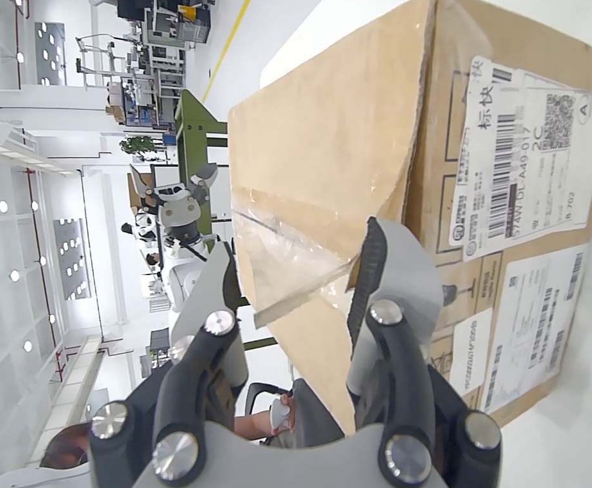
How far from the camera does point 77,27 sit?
17.522ft

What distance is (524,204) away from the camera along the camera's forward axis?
145mm

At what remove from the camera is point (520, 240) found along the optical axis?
15.1 cm

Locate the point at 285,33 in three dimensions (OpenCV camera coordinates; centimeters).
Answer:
(-8.3, -142.9, 202.7)

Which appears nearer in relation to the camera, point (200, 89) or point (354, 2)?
point (354, 2)

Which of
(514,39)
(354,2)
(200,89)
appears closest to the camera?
(514,39)

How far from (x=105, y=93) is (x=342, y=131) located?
6466 millimetres

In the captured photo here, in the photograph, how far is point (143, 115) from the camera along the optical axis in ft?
17.540

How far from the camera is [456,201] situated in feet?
0.408

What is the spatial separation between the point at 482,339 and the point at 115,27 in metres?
6.991

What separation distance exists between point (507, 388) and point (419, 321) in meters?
0.151

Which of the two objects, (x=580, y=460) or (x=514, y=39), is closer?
(x=514, y=39)

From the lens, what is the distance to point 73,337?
614.4 centimetres

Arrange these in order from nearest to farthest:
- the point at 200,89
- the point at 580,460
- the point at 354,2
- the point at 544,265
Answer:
1. the point at 544,265
2. the point at 580,460
3. the point at 354,2
4. the point at 200,89

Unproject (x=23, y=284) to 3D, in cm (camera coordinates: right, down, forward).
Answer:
(-510.8, 75.2, 554.3)

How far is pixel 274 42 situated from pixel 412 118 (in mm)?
2525

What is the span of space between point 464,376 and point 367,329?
0.369 ft

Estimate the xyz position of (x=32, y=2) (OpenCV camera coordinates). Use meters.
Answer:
(-4.740, -4.328, 5.051)

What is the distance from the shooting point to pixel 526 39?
0.120m

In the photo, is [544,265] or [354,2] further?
[354,2]

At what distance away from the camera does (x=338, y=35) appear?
0.407 meters

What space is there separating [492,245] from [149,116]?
248.61 inches

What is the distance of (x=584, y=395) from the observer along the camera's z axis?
0.653 ft
